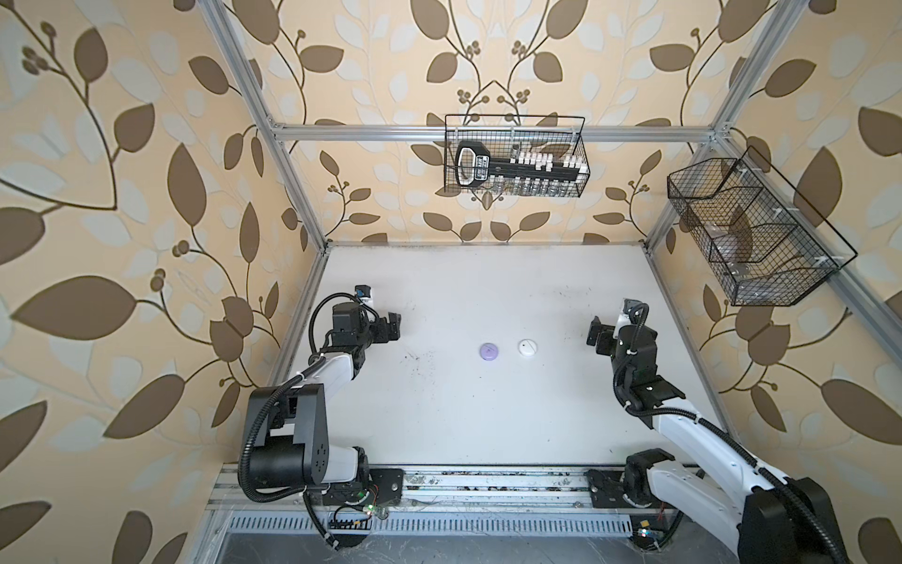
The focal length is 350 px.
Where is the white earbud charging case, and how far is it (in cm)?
(528, 347), 95.5 cm
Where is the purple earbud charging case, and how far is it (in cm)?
(488, 351), 94.3 cm
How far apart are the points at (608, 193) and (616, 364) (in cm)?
62.1
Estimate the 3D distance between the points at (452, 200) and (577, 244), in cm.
48.7
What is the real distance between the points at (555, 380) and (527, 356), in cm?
9.6
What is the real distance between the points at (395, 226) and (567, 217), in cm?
59.3
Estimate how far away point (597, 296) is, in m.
1.09
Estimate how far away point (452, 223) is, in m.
1.20
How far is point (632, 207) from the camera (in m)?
1.14
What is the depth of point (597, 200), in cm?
112.1
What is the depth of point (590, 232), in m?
1.23
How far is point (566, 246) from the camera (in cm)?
122.8
